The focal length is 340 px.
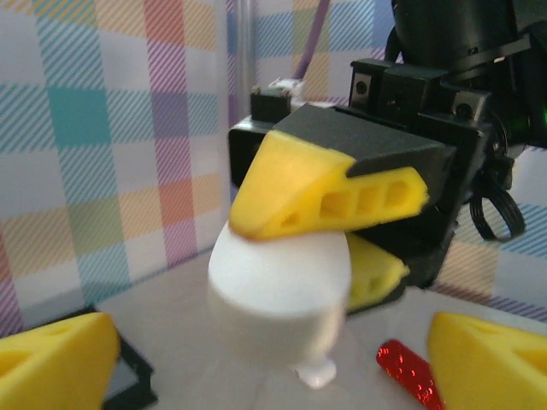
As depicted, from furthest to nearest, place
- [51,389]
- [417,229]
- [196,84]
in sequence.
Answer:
[196,84]
[417,229]
[51,389]

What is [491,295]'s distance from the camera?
2.021 feet

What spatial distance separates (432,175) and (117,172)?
570 mm

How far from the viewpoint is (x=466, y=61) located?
0.561ft

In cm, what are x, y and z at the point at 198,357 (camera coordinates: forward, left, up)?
(43.4, 9.1, -19.7)

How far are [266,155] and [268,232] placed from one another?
1.03 inches

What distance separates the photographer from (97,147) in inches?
21.48

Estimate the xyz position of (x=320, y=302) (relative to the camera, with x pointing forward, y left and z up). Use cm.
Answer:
(9.2, -1.4, -2.7)

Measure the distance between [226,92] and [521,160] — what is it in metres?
0.597

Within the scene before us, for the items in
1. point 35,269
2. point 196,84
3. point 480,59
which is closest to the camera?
point 480,59

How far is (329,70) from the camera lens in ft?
2.292

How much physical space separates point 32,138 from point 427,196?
0.530m

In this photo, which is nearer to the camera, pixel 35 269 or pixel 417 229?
pixel 417 229

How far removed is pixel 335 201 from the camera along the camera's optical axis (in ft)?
0.343

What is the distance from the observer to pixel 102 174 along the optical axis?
1.840ft

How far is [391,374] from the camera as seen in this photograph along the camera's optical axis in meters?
0.391

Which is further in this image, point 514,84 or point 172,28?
point 172,28

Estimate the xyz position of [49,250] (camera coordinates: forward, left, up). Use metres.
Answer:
(0.507, 0.333, -0.068)

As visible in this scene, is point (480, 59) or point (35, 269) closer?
point (480, 59)

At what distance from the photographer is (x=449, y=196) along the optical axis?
0.128 meters

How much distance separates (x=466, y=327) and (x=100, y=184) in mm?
587

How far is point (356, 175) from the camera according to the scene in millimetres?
98

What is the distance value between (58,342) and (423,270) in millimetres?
127
